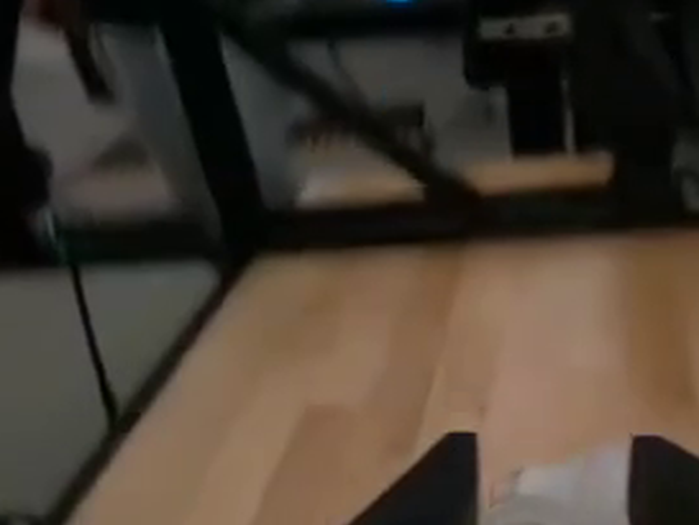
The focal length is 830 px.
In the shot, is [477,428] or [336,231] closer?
[477,428]

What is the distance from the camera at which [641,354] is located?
1.750 feet

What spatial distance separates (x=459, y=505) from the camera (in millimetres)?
81

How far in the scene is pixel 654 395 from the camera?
0.493 m

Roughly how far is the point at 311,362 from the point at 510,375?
151 millimetres

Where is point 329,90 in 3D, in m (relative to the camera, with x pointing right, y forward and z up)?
(-0.014, 0.714, 0.142)

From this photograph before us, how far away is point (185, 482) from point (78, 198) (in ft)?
1.391

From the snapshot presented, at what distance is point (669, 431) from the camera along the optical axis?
1.511ft

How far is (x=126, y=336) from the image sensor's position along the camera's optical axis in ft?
2.362

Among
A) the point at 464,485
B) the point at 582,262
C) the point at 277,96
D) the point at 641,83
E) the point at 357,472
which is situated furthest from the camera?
the point at 277,96

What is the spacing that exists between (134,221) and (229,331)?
0.215 m

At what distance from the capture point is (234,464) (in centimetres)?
52.6

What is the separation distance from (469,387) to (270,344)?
6.89 inches

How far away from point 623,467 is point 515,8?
0.249 metres

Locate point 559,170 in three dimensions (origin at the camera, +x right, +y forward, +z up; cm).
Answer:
(20.2, 78.8, 8.9)

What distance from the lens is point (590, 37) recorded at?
0.397 m

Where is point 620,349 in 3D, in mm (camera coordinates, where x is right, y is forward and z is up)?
(183, 542, -58)

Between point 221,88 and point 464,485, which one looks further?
point 221,88

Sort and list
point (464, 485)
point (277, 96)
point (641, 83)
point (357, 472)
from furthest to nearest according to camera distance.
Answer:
1. point (277, 96)
2. point (357, 472)
3. point (641, 83)
4. point (464, 485)

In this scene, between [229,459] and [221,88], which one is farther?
[221,88]

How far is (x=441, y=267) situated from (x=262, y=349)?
16.6 cm

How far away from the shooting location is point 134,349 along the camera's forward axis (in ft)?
2.267

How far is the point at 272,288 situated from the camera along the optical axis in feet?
2.403
